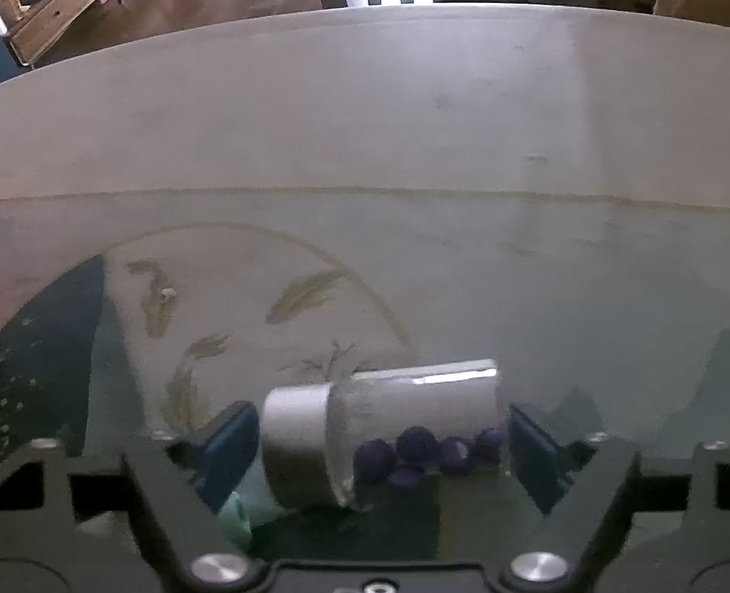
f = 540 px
1. Give me the depth of the spot at column 165, row 366. Answer in a sentence.
The depth is 8.5 in.
2. Relative to the spot at column 394, row 407, how far back does the spot at column 621, row 249 sit? Tell me briefly.
About 3.1 in.
3. Measure the spot at column 382, row 63 to the spot at column 1, row 376, straight line. Tell me briefly.
About 11.0 in.
4. Would you say the spot at column 382, row 63 is behind the spot at column 643, row 444, depth-wise, from the camera's view? Write 1 for yes and 0 for no.
1
5. Tell me how far into the scene the spot at column 118, row 438 sits, measured from the camera. Answer in a sentence.
I'd estimate 7.9 in.
